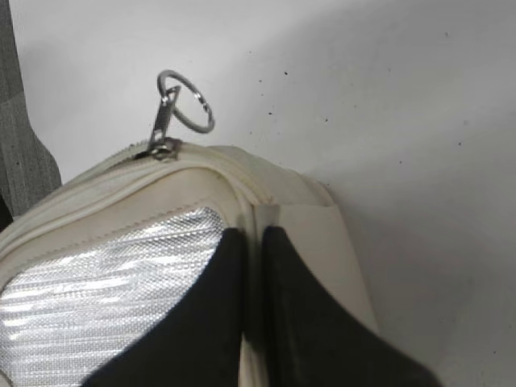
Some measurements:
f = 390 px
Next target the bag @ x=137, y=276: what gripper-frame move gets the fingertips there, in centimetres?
3.9 left, 1.0 down and 0.7 forward
